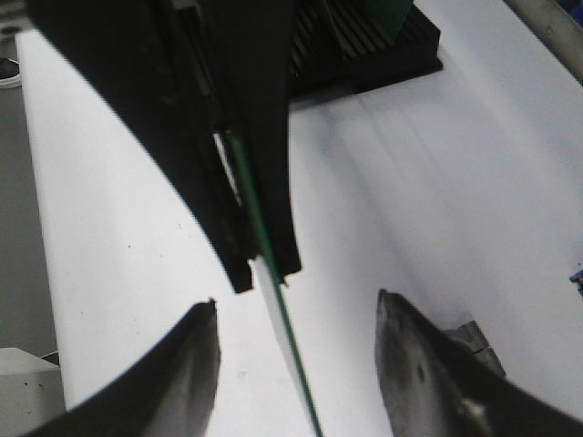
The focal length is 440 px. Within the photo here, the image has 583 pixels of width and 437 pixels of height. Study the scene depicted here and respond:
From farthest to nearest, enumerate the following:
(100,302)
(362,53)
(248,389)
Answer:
(362,53) > (100,302) > (248,389)

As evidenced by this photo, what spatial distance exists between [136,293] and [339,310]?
138mm

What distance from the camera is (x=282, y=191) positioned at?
86mm

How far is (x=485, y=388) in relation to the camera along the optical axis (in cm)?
7.2

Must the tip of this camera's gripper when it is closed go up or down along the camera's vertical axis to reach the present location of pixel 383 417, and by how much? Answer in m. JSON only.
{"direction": "down", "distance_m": 0.094}

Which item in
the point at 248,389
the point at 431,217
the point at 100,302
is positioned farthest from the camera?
the point at 431,217

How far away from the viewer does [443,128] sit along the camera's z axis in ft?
1.225

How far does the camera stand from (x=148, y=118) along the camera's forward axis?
76 mm

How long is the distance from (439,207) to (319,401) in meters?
0.165

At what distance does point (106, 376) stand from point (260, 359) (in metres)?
0.096

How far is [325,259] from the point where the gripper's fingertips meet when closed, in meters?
0.202

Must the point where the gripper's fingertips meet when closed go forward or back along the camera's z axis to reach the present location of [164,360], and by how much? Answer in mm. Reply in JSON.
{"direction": "back", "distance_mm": 33}

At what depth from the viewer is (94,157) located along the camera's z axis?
359 mm

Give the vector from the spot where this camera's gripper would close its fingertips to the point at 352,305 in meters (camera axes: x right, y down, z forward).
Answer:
(0.039, 0.034, 0.186)

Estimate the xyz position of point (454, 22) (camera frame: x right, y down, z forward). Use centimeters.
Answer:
(15.3, -18.0, 43.4)

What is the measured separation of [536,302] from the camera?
0.304m

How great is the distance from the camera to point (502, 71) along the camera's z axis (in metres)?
0.402

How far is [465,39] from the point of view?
1.388 ft

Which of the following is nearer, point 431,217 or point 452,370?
point 452,370

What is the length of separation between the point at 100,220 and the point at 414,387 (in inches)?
11.63

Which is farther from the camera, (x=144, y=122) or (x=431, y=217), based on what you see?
(x=431, y=217)

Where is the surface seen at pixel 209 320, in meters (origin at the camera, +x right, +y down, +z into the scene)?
(-0.020, 0.026, 0.103)

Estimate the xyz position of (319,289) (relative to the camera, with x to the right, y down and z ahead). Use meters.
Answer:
(0.017, 0.056, 0.308)

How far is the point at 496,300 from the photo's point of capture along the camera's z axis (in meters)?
0.305

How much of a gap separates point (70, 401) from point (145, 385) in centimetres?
24.0

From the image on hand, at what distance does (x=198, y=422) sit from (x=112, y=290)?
9.20 inches
